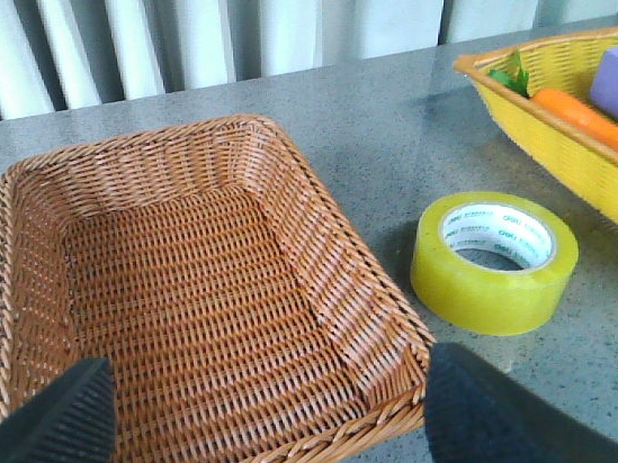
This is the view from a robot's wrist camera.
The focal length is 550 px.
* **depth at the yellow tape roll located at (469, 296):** 0.384 m.
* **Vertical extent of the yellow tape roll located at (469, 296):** 0.049 m.
